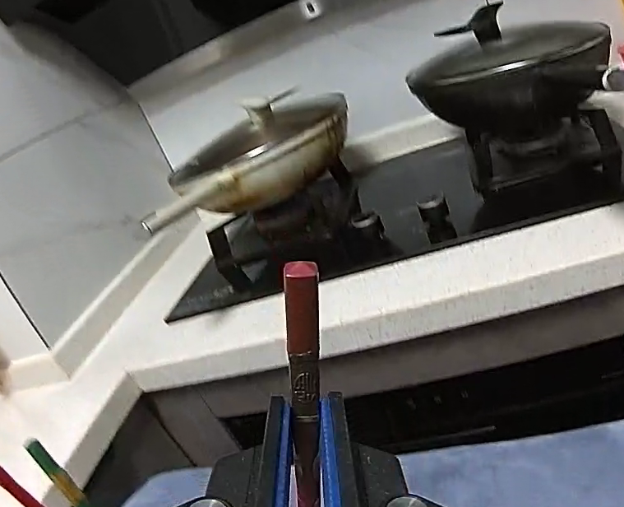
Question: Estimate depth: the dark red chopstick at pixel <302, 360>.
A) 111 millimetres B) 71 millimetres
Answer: A) 111 millimetres

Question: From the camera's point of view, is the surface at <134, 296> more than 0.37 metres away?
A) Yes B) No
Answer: A) Yes

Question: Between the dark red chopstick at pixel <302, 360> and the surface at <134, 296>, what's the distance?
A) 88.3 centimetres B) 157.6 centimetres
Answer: A) 88.3 centimetres

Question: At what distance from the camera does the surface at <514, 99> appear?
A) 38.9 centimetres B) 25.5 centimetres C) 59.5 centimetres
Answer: C) 59.5 centimetres

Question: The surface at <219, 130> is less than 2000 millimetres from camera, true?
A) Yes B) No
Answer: A) Yes

